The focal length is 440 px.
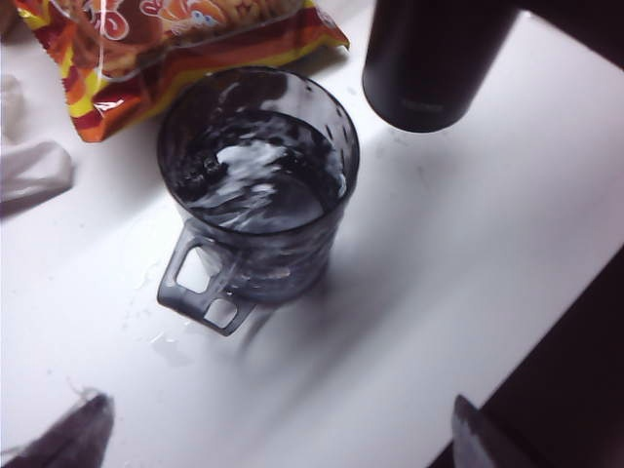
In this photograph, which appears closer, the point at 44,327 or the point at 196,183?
the point at 196,183

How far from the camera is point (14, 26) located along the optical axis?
0.969 ft

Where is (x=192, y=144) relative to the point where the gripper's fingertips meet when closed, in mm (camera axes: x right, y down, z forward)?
(-45, -76, 93)

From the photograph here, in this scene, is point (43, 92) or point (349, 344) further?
point (43, 92)

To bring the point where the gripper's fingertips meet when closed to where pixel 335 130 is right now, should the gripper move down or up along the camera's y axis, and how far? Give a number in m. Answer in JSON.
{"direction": "up", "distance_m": 0.082}

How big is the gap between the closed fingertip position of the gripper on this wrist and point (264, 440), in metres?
0.134

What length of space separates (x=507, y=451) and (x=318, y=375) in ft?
0.512

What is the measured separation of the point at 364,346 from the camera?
0.775 feet

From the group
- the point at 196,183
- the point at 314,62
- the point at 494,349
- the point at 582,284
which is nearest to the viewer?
the point at 196,183

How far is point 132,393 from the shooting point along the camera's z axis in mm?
216

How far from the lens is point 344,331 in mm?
238

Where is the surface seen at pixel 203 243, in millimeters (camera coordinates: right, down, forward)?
(-44, 3, 166)

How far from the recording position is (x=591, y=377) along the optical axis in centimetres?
24.1

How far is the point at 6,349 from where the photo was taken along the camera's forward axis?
218 millimetres

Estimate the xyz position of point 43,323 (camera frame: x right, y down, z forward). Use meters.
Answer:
(-0.140, 0.045, 0.225)

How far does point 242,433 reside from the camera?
0.214 metres

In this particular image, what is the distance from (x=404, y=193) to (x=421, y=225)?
0.077 ft

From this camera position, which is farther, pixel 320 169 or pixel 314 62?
pixel 314 62

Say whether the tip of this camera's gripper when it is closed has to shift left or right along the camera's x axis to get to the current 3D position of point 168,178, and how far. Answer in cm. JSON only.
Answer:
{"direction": "left", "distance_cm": 4.5}

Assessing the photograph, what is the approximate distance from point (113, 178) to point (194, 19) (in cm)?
10.1

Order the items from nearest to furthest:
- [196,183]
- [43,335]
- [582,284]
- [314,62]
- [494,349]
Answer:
[196,183] < [43,335] < [494,349] < [582,284] < [314,62]

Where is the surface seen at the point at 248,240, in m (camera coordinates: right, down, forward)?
(-0.025, 0.002, 0.153)

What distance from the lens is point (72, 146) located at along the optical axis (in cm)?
26.7

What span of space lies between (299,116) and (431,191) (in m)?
0.119

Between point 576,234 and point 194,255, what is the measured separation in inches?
9.12

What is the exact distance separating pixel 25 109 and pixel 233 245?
20.6 centimetres

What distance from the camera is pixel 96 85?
22.2 centimetres
